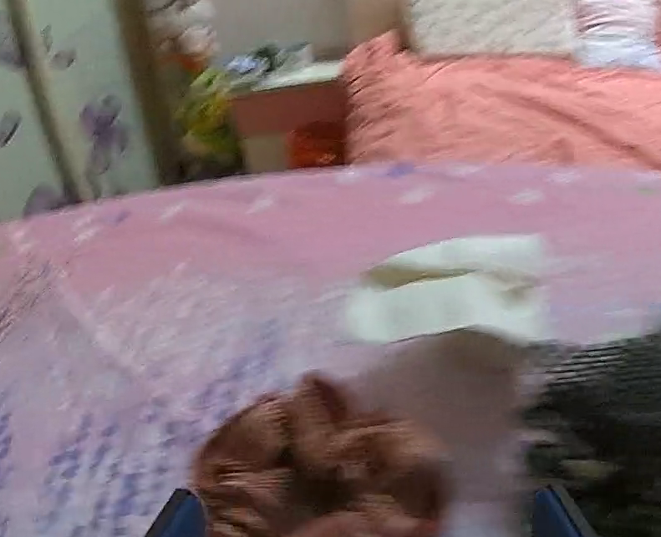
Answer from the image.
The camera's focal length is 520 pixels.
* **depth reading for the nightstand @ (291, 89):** 186.5 cm.
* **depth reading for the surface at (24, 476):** 20.2 cm.
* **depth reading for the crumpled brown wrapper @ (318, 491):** 15.6 cm.
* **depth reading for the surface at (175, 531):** 9.1 cm.
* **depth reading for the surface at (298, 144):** 185.1 cm.
